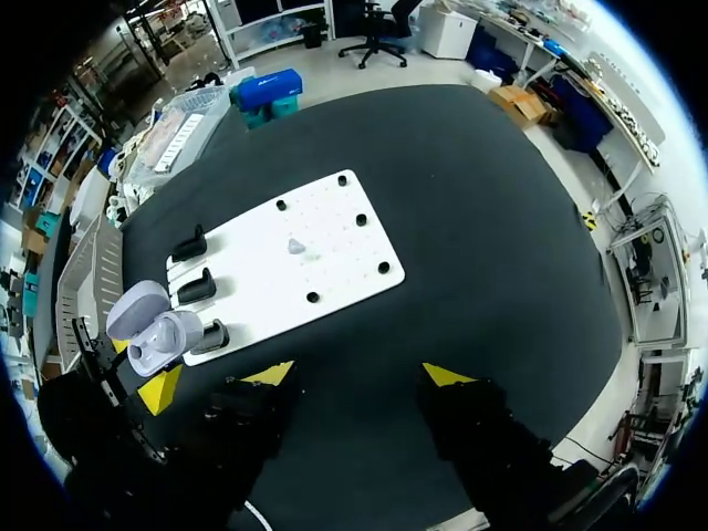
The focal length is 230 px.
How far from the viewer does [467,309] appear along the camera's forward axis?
248 mm

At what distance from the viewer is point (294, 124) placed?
0.316m

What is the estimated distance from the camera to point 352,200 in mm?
270

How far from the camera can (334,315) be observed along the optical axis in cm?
24.9

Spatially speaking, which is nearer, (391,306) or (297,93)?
(391,306)

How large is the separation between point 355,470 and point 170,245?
40.8cm

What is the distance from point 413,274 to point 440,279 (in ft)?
0.109

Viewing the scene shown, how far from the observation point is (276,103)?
915 mm

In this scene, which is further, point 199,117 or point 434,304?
point 199,117

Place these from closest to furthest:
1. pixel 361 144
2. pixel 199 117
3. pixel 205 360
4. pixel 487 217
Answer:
pixel 205 360, pixel 487 217, pixel 361 144, pixel 199 117

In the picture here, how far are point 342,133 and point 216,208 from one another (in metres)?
0.219

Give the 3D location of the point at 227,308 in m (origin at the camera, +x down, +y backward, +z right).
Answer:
(0.036, -0.245, -0.156)

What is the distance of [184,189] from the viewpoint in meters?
0.297

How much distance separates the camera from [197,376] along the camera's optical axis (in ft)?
0.764

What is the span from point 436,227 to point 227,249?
26.2 centimetres

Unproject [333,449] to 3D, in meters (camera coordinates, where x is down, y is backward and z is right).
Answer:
(0.198, -0.215, -0.029)

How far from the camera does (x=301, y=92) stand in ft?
3.042

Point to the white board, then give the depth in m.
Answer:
[333,237], 0.260 m
